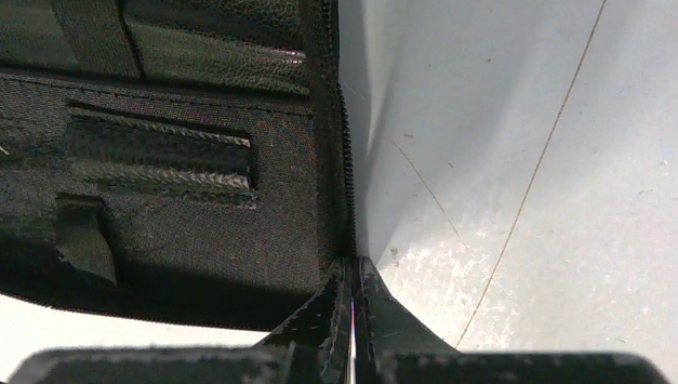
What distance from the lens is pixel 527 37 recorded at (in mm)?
99

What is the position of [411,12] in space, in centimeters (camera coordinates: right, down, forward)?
(1.6, -3.9, 10.3)

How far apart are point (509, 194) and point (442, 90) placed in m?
0.034

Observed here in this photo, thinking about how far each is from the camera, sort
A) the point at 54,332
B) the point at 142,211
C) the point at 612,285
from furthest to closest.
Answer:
1. the point at 54,332
2. the point at 142,211
3. the point at 612,285

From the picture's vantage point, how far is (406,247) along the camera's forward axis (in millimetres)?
141

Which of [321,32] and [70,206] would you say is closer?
[321,32]

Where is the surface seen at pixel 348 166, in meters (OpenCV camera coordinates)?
(0.003, -0.007, 0.126)

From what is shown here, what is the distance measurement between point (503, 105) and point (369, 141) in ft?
0.113

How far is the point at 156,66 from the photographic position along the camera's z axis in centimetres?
12.3

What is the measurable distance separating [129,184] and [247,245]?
4.0 centimetres

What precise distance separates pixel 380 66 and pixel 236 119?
0.133 feet

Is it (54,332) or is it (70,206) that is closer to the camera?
(70,206)

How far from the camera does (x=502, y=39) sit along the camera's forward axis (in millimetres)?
101

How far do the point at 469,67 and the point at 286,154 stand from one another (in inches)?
2.05

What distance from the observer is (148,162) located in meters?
0.132

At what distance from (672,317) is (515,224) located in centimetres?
5.7

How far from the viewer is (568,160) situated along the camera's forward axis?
11.2 centimetres

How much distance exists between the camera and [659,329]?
134mm

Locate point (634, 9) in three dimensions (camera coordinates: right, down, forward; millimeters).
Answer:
(59, -36, 91)

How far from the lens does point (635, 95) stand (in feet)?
0.328

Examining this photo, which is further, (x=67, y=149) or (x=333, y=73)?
(x=67, y=149)

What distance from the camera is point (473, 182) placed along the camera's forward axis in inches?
4.82

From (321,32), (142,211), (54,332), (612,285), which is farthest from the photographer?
(54,332)
